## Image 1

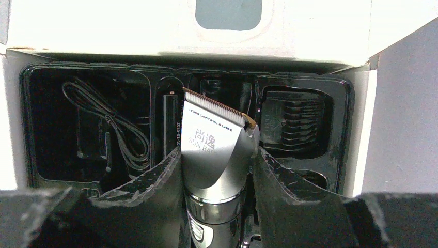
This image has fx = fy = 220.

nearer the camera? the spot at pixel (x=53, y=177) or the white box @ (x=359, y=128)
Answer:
the white box @ (x=359, y=128)
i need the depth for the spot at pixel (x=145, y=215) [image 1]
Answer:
6.3 centimeters
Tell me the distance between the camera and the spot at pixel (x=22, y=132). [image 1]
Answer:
18.1 centimeters
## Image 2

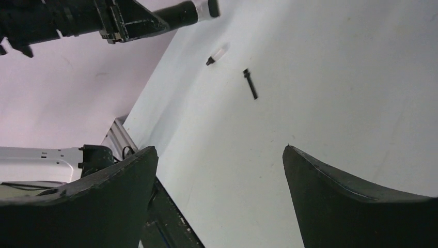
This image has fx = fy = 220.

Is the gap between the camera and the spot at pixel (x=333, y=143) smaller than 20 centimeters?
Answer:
no
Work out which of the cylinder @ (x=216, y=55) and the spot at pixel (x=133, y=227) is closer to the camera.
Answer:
the spot at pixel (x=133, y=227)
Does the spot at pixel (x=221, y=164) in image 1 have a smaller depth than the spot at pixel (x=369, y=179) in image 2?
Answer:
yes
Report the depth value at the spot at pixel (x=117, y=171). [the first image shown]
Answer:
19.9 centimeters
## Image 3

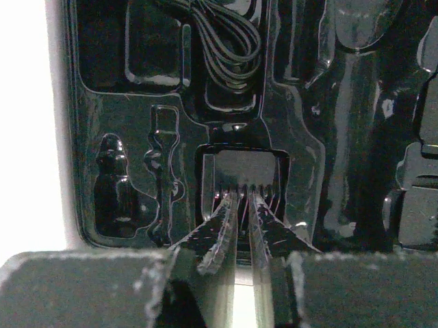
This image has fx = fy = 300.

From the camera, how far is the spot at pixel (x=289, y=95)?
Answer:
15.5 centimeters
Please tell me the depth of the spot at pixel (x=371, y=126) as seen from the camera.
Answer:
15.9 centimeters
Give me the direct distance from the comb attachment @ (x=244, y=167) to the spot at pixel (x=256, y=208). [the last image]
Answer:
5.1 centimeters
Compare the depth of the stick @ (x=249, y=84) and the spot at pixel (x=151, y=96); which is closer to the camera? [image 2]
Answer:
the stick @ (x=249, y=84)
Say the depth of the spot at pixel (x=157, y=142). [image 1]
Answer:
17.6 centimeters
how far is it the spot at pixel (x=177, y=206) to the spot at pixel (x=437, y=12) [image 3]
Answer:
16.9 centimeters
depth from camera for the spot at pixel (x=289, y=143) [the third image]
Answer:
15.9 centimeters
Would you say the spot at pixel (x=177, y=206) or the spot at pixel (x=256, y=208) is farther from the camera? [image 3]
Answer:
the spot at pixel (x=177, y=206)
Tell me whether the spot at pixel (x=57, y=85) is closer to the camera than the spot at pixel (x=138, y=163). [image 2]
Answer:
no
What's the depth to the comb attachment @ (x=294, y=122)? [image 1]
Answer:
16.1 centimeters
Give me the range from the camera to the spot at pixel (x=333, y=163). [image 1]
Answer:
15.8 centimeters
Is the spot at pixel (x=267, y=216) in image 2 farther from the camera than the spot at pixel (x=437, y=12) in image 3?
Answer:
yes
